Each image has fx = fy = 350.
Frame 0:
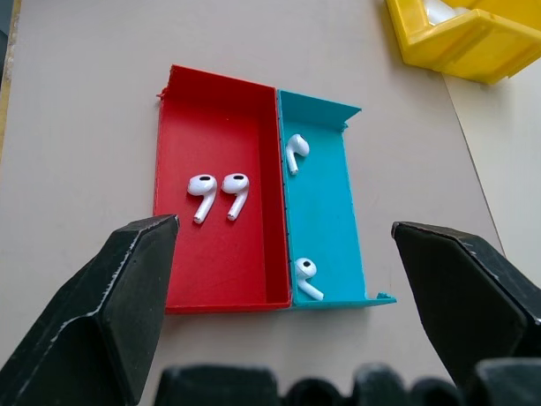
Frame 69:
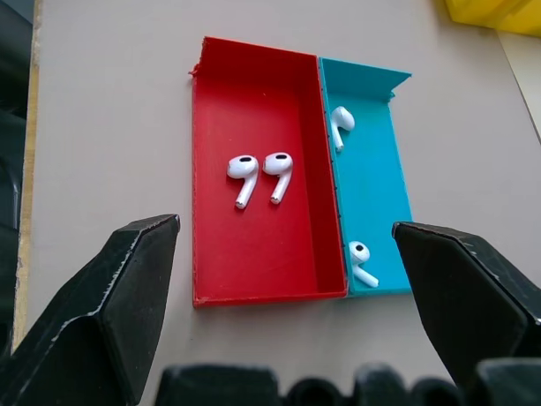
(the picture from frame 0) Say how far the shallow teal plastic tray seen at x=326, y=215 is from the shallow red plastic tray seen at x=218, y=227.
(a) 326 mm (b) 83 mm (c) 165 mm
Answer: b
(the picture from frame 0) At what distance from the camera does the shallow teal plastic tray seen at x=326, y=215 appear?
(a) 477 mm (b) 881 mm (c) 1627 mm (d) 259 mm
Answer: d
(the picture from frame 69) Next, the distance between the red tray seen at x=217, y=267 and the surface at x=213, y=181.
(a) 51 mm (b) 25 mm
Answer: a
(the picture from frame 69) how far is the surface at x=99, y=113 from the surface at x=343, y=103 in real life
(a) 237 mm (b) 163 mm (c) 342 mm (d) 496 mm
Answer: b
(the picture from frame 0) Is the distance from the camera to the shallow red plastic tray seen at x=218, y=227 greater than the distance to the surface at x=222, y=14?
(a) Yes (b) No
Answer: b
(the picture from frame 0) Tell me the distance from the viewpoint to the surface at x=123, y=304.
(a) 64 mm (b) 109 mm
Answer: a
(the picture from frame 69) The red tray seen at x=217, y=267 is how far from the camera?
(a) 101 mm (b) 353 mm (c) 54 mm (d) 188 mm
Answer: d
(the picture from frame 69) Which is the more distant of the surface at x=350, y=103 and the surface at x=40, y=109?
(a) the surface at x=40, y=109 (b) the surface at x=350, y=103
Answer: b
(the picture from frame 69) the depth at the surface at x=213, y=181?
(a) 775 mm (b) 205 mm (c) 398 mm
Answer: b
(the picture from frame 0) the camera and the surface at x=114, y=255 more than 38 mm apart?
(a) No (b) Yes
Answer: b
